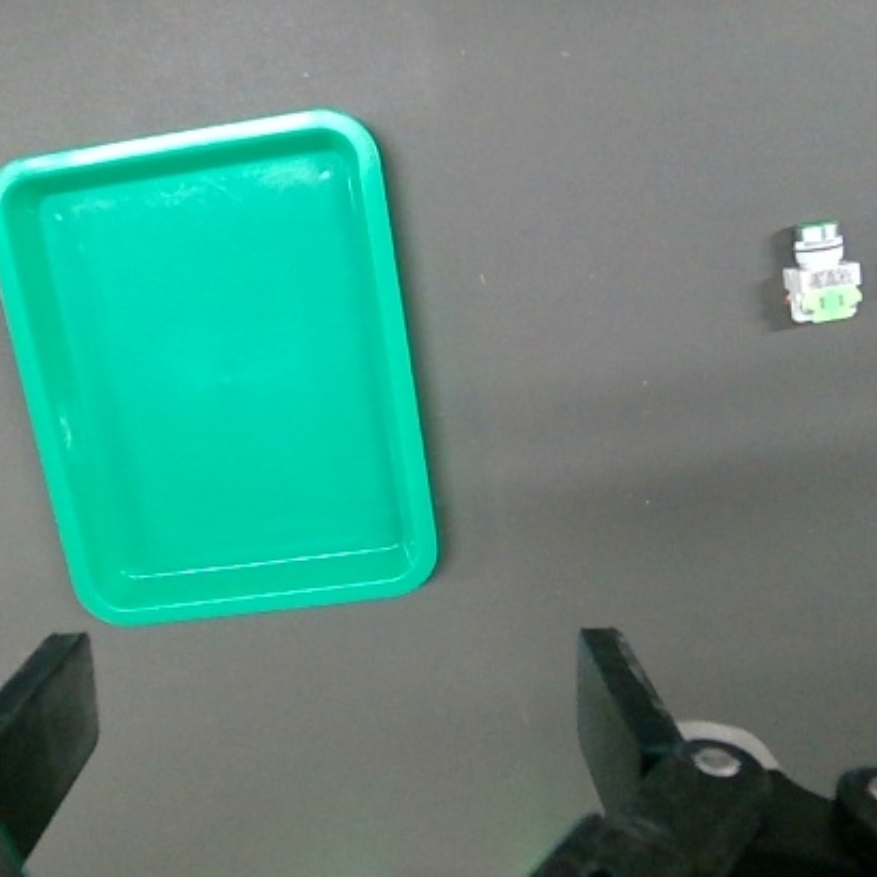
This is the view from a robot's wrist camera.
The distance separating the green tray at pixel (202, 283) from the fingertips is 0.441 meters.
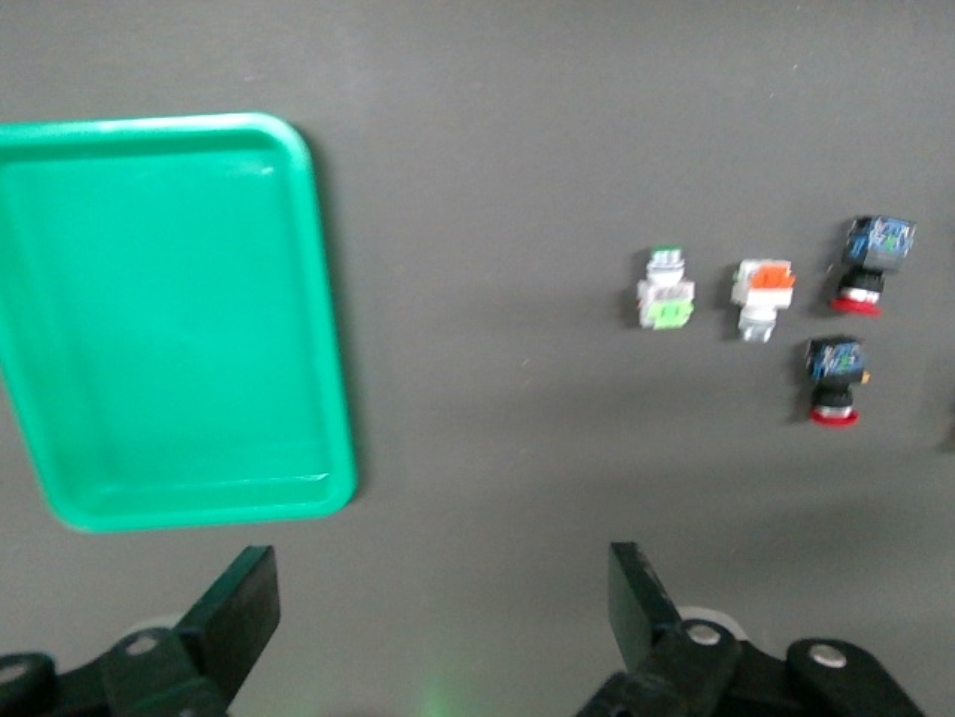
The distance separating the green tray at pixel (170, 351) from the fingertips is 0.416 meters.
